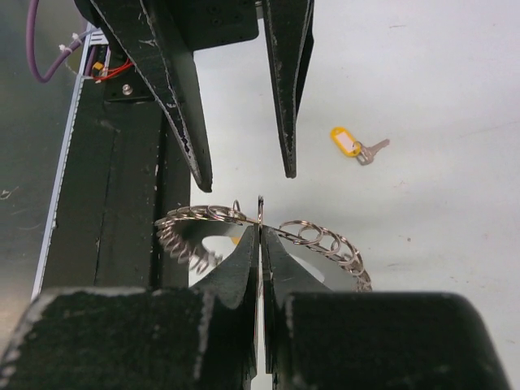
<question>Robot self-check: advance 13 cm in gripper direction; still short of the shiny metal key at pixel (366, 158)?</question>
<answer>yes</answer>
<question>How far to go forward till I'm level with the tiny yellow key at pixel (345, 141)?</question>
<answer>22.4 cm</answer>
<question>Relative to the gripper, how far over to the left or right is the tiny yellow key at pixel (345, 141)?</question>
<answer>right: 10.4 cm</answer>
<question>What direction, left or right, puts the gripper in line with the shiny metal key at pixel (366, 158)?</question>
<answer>right</answer>
